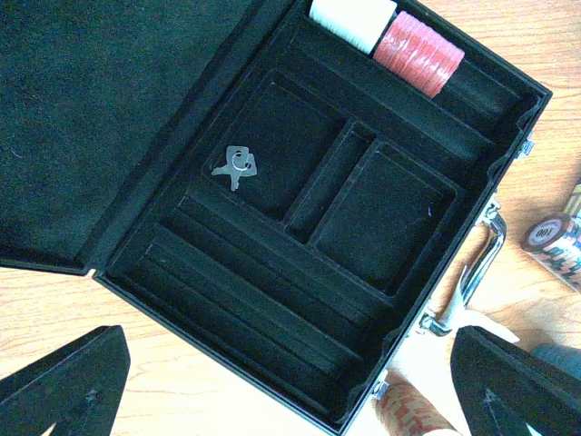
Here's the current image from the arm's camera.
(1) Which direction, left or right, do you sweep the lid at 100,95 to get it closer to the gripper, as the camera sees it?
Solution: right
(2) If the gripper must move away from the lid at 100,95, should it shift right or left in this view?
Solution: right
